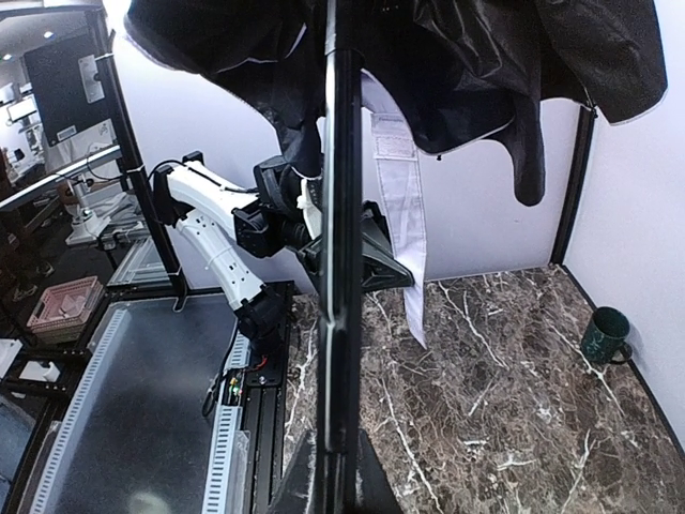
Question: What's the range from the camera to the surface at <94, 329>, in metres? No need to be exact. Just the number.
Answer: 0.82

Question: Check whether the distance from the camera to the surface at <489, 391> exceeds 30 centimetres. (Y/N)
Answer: Y

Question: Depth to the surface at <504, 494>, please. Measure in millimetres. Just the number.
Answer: 436

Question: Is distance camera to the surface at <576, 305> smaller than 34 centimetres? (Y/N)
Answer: N

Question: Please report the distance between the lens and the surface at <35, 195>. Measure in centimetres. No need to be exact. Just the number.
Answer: 68

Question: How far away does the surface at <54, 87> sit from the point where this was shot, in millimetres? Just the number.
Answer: 574

